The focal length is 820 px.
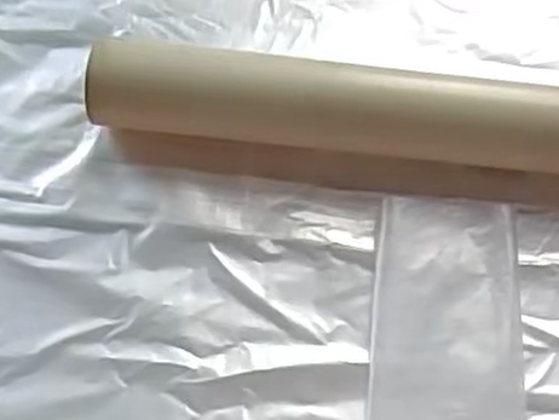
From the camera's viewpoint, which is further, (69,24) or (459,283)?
(69,24)

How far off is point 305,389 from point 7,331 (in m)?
0.121

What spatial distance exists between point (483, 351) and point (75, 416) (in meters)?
0.161

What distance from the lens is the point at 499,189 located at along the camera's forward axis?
0.362m

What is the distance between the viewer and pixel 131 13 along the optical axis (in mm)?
395

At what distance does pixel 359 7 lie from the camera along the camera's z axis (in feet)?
1.296

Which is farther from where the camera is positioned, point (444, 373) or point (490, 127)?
point (490, 127)

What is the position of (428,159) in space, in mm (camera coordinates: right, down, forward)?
(66, -22, 356)

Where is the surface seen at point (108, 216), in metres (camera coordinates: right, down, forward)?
(-0.072, 0.002, 0.360)

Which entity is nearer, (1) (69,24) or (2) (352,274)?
(2) (352,274)

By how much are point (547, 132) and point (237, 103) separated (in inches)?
5.64

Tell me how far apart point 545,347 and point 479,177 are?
79 mm

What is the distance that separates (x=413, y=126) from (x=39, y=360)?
18.0 cm

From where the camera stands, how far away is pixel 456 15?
0.392 metres

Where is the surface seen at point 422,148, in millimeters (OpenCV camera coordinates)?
(63, -27, 356)

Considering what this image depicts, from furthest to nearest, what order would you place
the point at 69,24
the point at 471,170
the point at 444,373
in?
1. the point at 69,24
2. the point at 471,170
3. the point at 444,373

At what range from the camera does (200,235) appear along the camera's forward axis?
0.354 m

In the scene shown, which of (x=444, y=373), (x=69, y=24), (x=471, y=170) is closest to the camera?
(x=444, y=373)

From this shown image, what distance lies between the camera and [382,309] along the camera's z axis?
33.7cm

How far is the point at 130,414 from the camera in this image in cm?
33.1

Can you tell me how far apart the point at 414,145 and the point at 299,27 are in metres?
0.085

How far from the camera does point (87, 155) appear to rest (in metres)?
0.372

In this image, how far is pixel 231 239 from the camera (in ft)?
1.161
